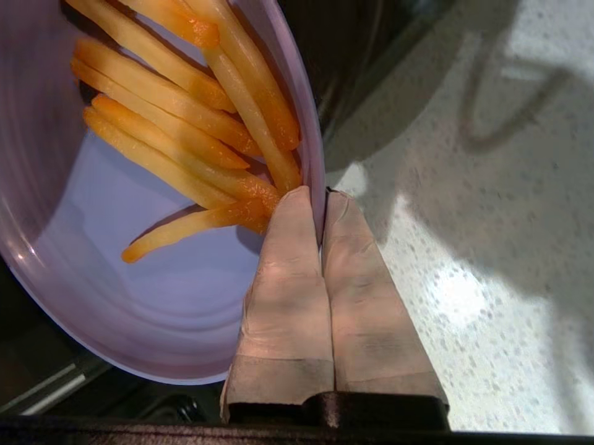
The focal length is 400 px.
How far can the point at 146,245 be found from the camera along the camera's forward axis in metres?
0.178

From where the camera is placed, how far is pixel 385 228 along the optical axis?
0.718ft

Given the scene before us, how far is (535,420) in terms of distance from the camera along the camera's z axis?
0.213 meters

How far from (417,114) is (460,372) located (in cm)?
14.3

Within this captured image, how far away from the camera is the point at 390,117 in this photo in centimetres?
19.9

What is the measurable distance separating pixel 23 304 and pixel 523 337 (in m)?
0.297

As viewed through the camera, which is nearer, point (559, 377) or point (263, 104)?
point (263, 104)

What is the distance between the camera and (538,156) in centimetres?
17.4

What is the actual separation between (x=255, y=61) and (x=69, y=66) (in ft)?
0.351

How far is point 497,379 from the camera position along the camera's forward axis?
0.216 meters

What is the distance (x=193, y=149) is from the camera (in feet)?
0.493

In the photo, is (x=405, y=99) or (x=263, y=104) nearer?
(x=263, y=104)

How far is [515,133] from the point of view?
0.575 ft

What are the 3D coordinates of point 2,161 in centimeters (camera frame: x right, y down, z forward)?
(-14.3, -3.0, 18.5)

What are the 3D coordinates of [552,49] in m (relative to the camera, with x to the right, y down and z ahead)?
(0.101, -0.068, 0.161)

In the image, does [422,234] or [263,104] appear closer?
[263,104]

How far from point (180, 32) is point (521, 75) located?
5.42 inches

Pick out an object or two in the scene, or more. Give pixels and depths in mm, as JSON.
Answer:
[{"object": "fries", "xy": [189, 132], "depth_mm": 150}]
